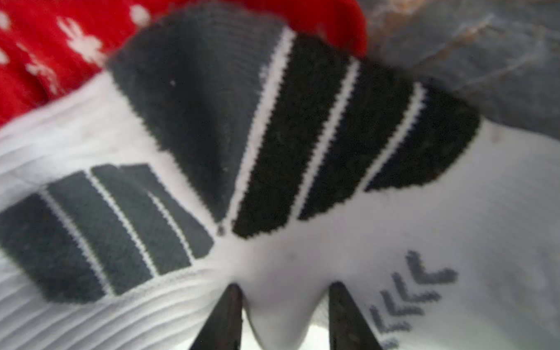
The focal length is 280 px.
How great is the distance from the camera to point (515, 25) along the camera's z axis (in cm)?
5.7

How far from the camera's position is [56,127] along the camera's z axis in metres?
0.07

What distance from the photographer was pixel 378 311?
0.266 ft

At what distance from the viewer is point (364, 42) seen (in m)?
0.06

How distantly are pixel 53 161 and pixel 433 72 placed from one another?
0.313 ft

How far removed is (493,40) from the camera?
5.9cm

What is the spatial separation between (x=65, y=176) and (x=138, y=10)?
43mm

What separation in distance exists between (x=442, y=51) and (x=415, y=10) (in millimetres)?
11

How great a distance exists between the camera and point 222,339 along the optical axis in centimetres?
7.7

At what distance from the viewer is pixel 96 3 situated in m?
0.07

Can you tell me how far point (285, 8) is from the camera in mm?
64

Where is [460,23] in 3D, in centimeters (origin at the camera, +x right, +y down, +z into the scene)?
(4.1, -3.2, 5.9)

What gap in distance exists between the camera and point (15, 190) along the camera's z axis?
7.1cm

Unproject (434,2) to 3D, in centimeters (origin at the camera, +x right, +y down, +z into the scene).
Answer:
(3.5, -3.6, 5.9)

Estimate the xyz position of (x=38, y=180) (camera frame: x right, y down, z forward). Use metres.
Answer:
(-0.061, 0.001, 0.071)
